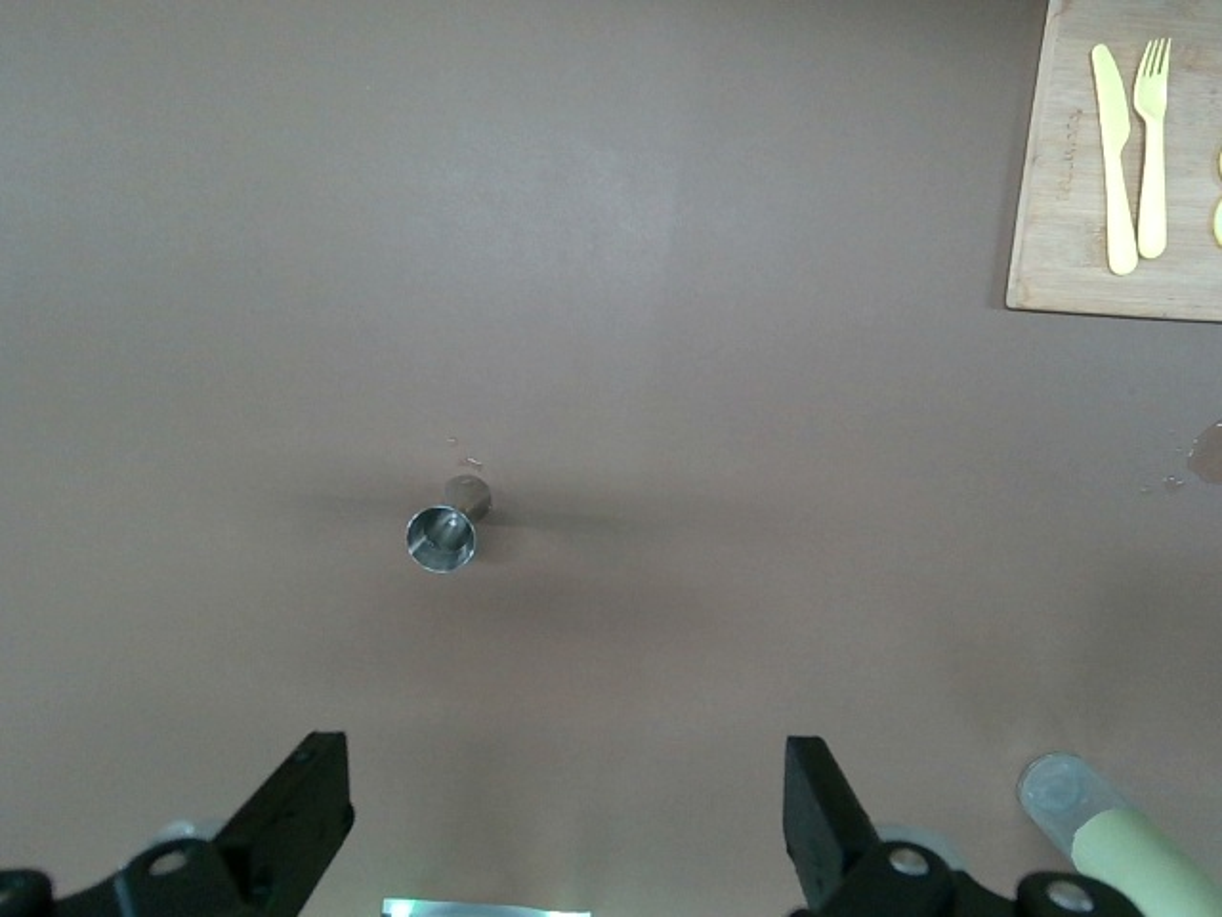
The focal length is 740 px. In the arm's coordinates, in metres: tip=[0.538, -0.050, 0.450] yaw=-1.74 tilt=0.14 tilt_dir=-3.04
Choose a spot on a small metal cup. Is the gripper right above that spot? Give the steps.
Small metal cup: pixel (442, 537)
Where the gripper would land: (583, 419)
Offset right in the image: about -0.102 m
Offset up in the image: about -0.065 m
Image right, in the arm's axes = (cos(yaw), sin(yaw)) = (cos(-1.74), sin(-1.74)) = (-0.168, -0.986)
Image up, in the arm's axes = (-sin(yaw), cos(yaw)) = (0.986, -0.168)
Move = offset right * image right + offset up * image up = -0.102 * (-0.168, -0.986) + (-0.065) * (0.986, -0.168) = (-0.047, 0.111) m
New position = tip + move = (0.538, -0.050) + (-0.047, 0.111) = (0.491, 0.061) m
Distance to move = sqrt((-0.047)^2 + 0.111^2) = 0.121 m
Lined up (within 0.02 m)? 0.121 >= 0.02, so no
